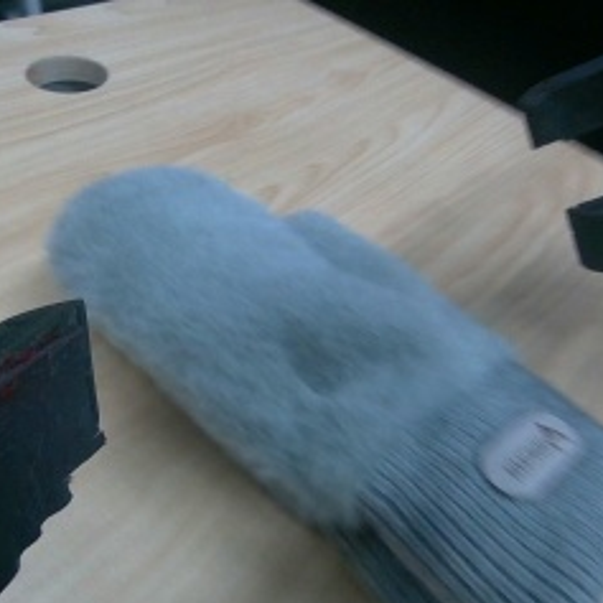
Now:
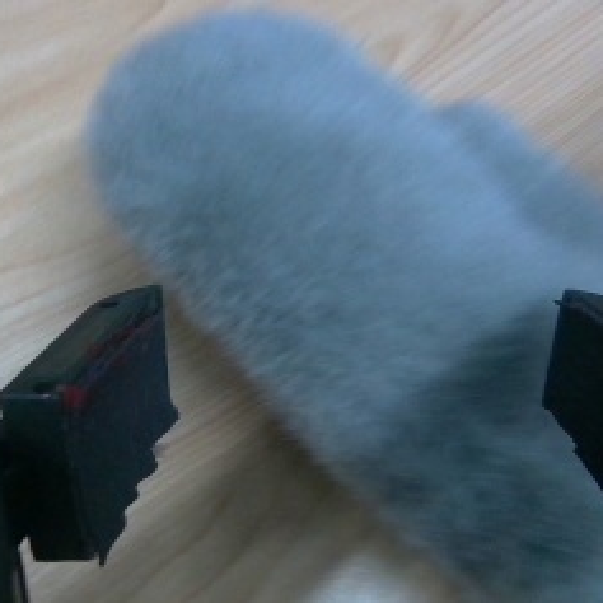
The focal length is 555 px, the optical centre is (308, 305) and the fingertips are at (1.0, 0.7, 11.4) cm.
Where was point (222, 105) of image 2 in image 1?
[130, 212]
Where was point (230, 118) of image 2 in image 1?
[134, 218]
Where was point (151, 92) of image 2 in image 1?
[86, 211]
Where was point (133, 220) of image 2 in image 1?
[74, 282]
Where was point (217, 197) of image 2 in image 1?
[125, 260]
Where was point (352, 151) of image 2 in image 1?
[211, 229]
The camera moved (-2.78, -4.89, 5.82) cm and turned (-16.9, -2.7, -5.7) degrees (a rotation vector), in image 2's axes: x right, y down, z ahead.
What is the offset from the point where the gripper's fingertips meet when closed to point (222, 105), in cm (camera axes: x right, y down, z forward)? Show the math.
In image 1: (130, 212)
Lens distortion: small
With the camera's turn undone = (130, 212) rotated by (16.9, 2.7, 5.7) degrees = (161, 14)
Shift in y = 14 - 105 = -91 px
Pixels from centre = 14 - 305 = -291 px
Depth = (focal length * move down - pixels from centre * move ahead) / shift = (555 * (-4.89) - (-291) * 5.82) / (-91) = (-2713.95 - (-1693.62)) / (-91) = -1020.33 / (-91) = 11.2 cm
Right of the camera = (x - centre x) * depth / focal length = (222 - 308) * 11.2 / 555 = -1.7 cm
Down from the camera = (y - centre y) * depth / focal length = (105 - 305) * 11.2 / 555 = -4.0 cm
From the fingertips = (right, down, depth) - fingertips = (-1.7, -4.0, 11.2) - (1.0, 0.7, 11.4) = (-2.7, -4.7, -0.2) cm
Between the fingers? no
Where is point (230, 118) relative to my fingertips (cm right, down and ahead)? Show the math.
In image 1: (134, 218)
Lens distortion: small
With the camera's turn undone = (134, 218) rotated by (16.9, 2.7, 5.7) degrees = (165, 22)
Shift in y = 22 - 118 = -96 px
Pixels from centre = 22 - 305 = -283 px
Depth = (focal length * move down - pixels from centre * move ahead) / shift = (555 * (-4.89) - (-283) * 5.82) / (-96) = (-2713.95 - (-1647.06)) / (-96) = -1066.89 / (-96) = 11.1 cm
Right of the camera = (x - centre x) * depth / focal length = (230 - 308) * 11.1 / 555 = -1.6 cm
Down from the camera = (y - centre y) * depth / focal length = (118 - 305) * 11.1 / 555 = -3.7 cm
From the fingertips = (right, down, depth) - fingertips = (-1.6, -3.7, 11.1) - (1.0, 0.7, 11.4) = (-2.6, -4.4, -0.3) cm
Between the fingers? no
